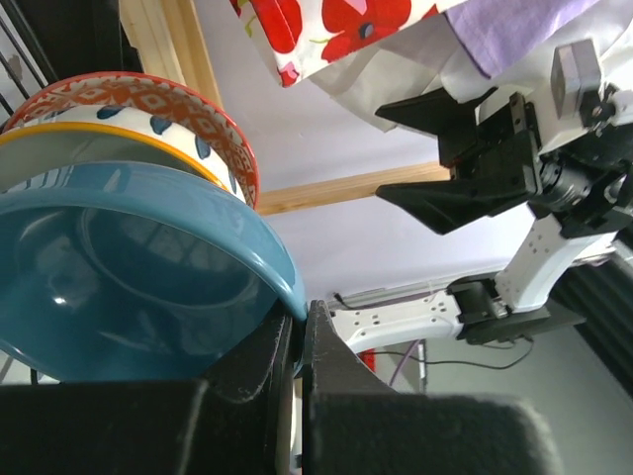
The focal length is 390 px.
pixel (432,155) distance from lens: 0.760 meters
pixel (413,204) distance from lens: 0.340 meters
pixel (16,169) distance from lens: 0.134 meters
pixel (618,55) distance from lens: 0.318 meters
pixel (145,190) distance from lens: 0.098 meters
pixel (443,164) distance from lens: 0.394 meters
